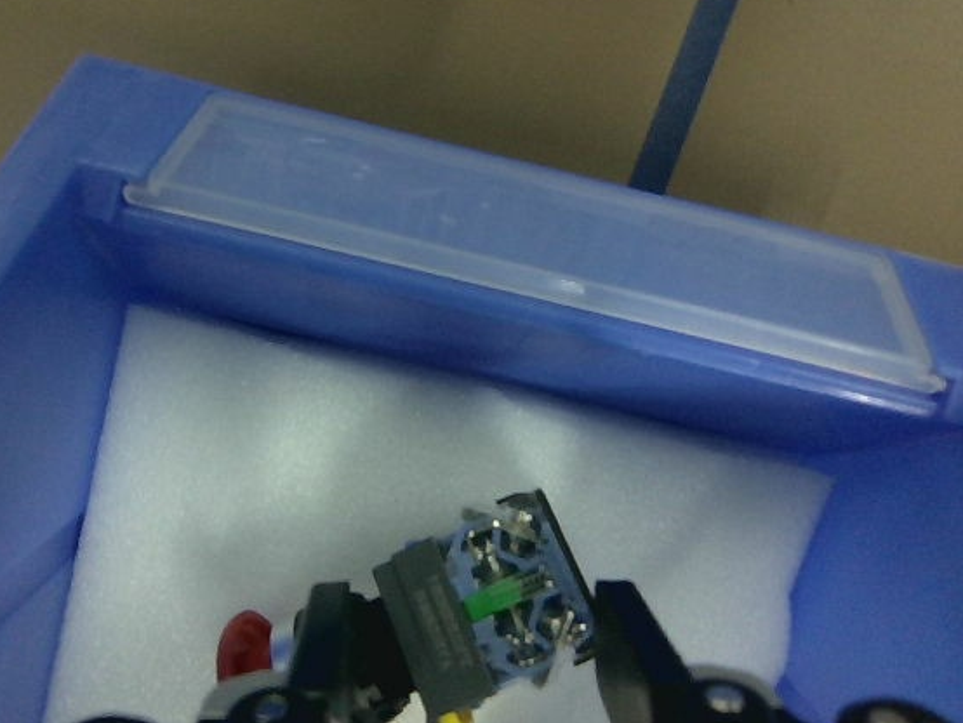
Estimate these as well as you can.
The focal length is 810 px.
do i go right to grab the white foam at (266, 466)? Return a boolean.
False
Along the direction of approach, how far does the white foam at (266, 466) lie ahead of the tips?
3.4 cm
